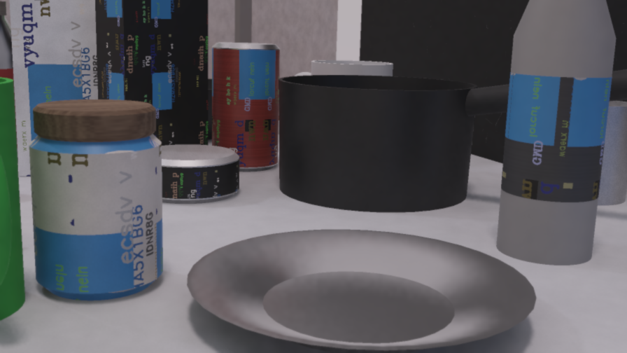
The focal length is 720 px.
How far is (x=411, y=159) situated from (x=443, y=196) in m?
0.05

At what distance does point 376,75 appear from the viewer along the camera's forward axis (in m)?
0.70

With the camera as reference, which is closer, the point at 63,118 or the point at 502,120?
the point at 63,118

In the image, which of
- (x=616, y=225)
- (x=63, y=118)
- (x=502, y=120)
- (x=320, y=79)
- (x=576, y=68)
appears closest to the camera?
(x=63, y=118)

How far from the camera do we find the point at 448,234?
50.6 centimetres

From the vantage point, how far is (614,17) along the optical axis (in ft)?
2.44

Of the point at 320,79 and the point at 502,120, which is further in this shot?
the point at 502,120

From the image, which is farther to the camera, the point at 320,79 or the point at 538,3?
the point at 320,79

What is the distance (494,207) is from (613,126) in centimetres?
11.9

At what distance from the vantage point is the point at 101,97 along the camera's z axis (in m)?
0.62

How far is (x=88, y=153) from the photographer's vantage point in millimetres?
347

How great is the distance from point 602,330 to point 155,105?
411 millimetres

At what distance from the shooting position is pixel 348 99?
1.795ft

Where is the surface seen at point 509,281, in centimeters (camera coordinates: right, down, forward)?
(9.9, 5.3, 36.7)

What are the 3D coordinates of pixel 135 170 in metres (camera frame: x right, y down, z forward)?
(-0.089, -0.003, 0.360)

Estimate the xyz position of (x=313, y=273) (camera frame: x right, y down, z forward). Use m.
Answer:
(0.000, 0.054, 0.406)

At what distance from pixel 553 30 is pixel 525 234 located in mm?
125

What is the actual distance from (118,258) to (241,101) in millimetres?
343

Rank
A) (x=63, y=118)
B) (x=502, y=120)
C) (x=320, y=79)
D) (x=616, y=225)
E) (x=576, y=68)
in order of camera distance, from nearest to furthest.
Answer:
1. (x=63, y=118)
2. (x=576, y=68)
3. (x=616, y=225)
4. (x=320, y=79)
5. (x=502, y=120)

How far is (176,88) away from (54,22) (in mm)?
121

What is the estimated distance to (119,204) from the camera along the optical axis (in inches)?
14.07

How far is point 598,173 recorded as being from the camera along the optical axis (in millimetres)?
445

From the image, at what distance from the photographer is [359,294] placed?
0.38 metres
